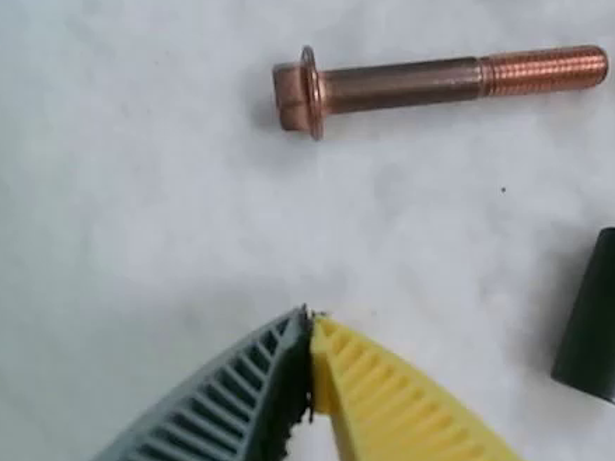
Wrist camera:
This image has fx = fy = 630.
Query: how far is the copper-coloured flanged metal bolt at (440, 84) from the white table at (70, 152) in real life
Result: About 87 mm, straight-line.
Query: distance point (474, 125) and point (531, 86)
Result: They're about 15 mm apart.
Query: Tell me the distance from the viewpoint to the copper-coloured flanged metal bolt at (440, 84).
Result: 135 mm.
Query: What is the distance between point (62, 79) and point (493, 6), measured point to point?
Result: Best guess: 105 mm.
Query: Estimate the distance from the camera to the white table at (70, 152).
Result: Estimated at 153 mm.
